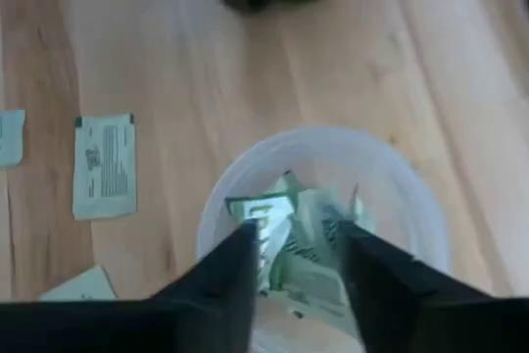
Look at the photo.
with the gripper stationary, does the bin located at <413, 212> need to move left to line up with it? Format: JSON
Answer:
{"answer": true}
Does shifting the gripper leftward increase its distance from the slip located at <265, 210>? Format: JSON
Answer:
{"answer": false}
